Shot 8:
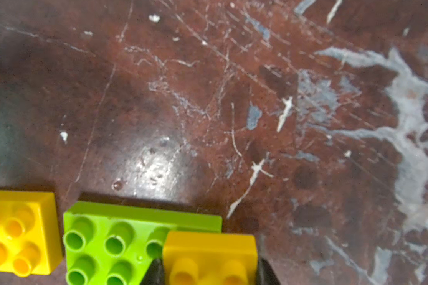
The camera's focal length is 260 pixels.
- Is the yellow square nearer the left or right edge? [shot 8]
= left
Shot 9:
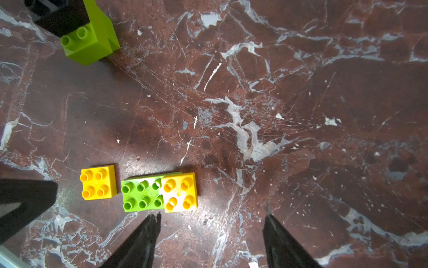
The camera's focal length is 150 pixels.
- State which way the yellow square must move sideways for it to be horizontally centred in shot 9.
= right
